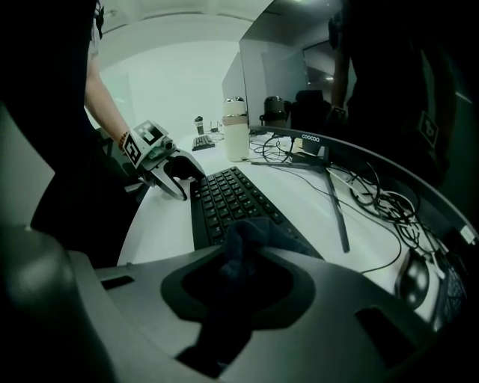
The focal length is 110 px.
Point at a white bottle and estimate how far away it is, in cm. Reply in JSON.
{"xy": [235, 120], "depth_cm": 31.5}
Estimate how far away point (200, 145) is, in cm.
61.2
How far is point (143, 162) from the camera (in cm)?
18.8
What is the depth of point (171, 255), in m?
0.137
